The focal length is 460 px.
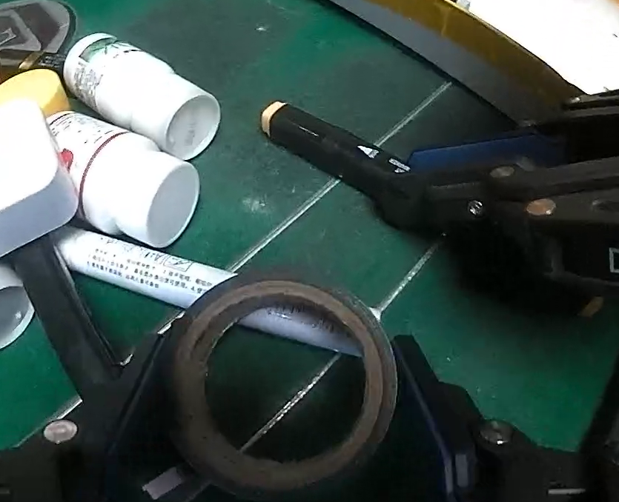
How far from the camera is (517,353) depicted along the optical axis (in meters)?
0.152

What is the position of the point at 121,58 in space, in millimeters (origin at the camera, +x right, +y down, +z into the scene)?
(-83, -86, 179)

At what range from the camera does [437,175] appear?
0.153 m

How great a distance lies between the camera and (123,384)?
8.9cm

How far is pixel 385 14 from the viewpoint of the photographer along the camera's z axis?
9.46 inches

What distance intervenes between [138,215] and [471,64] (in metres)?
0.180

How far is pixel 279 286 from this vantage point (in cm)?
11.6

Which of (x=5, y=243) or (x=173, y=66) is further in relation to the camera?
(x=173, y=66)

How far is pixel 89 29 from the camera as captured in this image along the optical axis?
26.2cm

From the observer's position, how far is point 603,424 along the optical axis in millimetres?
135

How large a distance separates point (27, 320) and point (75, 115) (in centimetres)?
8.4

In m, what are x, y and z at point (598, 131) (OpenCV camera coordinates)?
(0.089, -0.035, 0.117)

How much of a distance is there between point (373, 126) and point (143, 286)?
128 mm

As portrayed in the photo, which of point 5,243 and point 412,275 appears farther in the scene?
point 412,275

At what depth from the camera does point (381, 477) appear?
0.421ft

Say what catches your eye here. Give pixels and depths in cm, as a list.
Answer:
- black tape roll (283, 389): 14.3 cm
- white tube (150, 266): 14.9 cm

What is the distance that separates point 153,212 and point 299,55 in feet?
0.465

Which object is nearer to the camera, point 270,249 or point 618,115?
point 618,115
